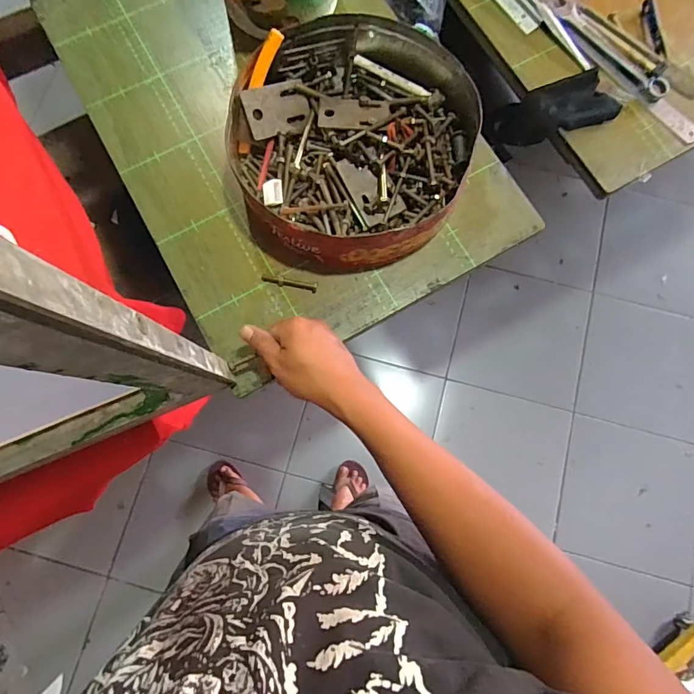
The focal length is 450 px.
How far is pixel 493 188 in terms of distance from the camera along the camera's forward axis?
531 millimetres

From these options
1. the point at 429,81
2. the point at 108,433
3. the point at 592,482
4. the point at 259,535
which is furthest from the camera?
the point at 592,482

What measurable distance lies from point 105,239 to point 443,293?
97.8 cm

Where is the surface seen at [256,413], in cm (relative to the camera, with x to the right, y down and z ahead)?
(-27.2, 20.1, 136.5)

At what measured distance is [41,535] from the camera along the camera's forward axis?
4.137 feet

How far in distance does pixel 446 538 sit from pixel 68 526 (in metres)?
1.304

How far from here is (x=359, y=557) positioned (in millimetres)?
328

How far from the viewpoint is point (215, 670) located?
0.229 meters

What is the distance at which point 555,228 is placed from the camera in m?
1.455

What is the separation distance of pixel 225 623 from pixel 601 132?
0.635 meters

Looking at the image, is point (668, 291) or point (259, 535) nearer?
point (259, 535)

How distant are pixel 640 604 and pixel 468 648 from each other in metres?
1.399

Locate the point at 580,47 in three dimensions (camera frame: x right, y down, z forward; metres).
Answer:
(0.291, -0.373, 0.565)

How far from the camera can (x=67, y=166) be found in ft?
4.132

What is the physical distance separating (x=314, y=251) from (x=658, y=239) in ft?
4.670

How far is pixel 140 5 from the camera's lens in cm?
57.9

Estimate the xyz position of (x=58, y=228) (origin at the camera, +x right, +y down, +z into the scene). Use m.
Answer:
(-0.324, -0.133, 0.511)

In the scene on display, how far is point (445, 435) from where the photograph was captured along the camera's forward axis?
54.26 inches

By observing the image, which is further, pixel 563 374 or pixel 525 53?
pixel 563 374

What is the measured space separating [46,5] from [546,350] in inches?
55.48

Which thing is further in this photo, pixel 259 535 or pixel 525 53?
pixel 525 53

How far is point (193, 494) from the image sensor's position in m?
1.322

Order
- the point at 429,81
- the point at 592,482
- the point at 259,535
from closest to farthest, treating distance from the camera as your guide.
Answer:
the point at 259,535 < the point at 429,81 < the point at 592,482
